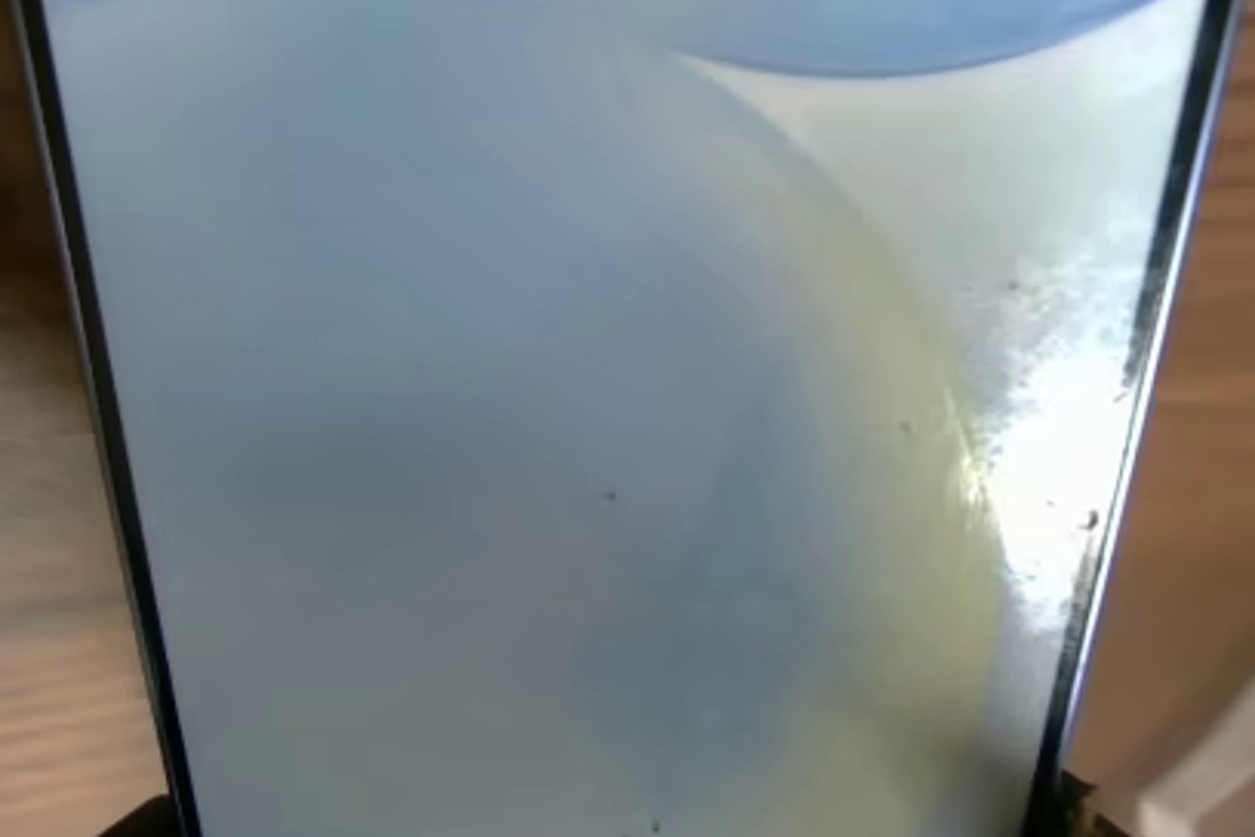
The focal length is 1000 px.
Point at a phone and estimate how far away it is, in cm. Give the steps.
Location: (622, 253)
Edges: (115, 495), (1121, 495)
Size in pixels = 1121 - 115 = 1006 px
True size: about 7.5 cm
Depth = focal length * true size / size in pixels = 1000 * 7.5 / 1006 = 7.5 cm
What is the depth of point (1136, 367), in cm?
7.2
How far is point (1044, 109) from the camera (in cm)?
6.6
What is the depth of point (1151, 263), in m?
0.069
